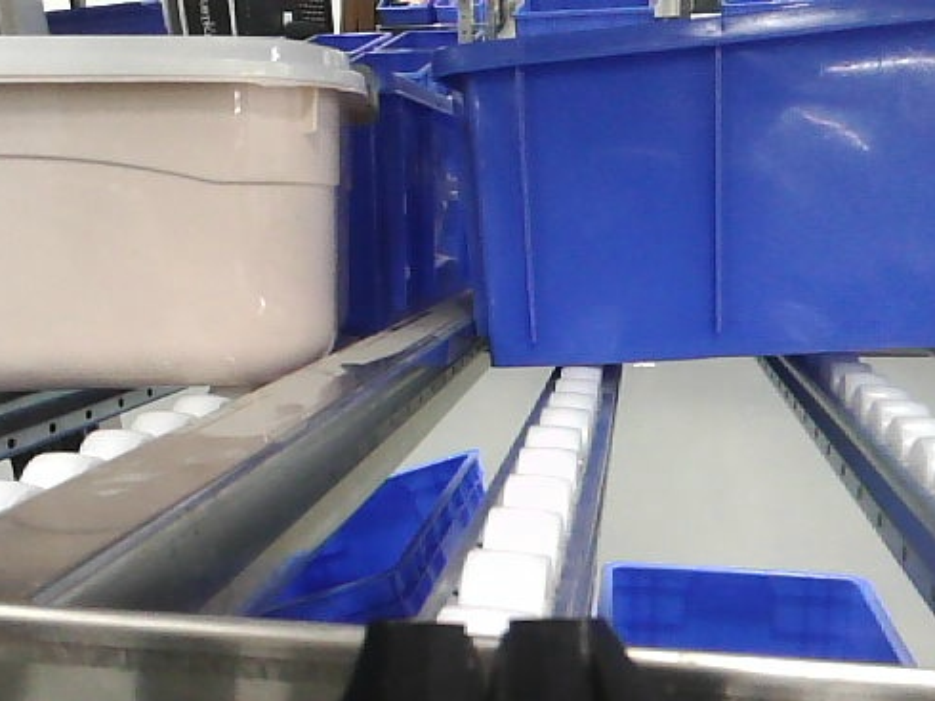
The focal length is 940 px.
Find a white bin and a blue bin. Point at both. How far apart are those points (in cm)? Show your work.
White bin: at (103, 211), depth ≈ 41.5 cm
Blue bin: at (836, 172), depth ≈ 48.2 cm
Offset across the image ≈ 34.6 cm
Depth offset = 48.2 - 41.5 = 6.7 cm
Total distance = sqrt(offset across the image^2 + depth offset^2) = sqrt(34.6^2 + 6.7^2) = 35.2 cm
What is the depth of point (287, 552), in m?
0.28
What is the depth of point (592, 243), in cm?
50.8
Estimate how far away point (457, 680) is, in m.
0.10
